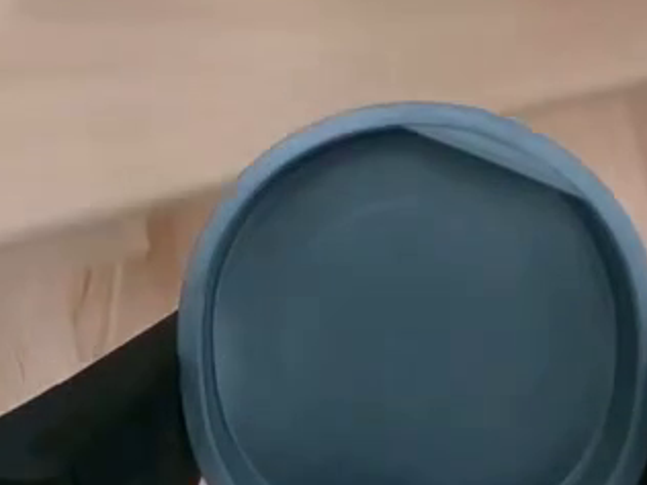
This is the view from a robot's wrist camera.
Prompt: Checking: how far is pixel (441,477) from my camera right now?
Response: 8.9 cm

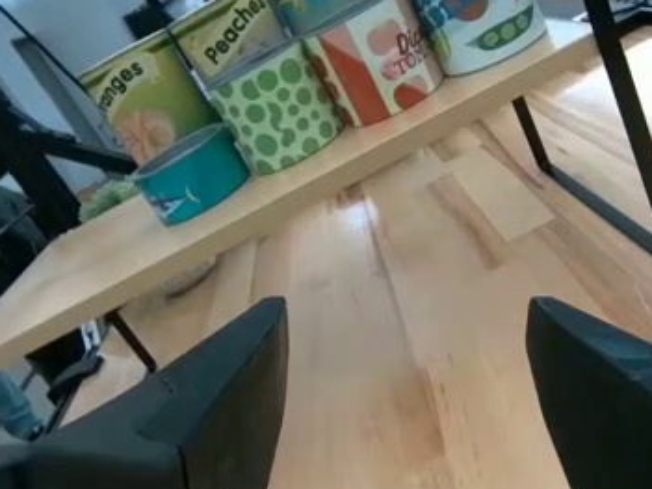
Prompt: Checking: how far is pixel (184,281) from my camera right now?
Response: 71.1 cm

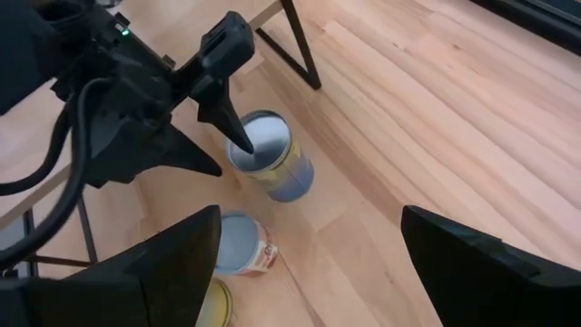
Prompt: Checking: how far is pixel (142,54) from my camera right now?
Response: 20.4 cm

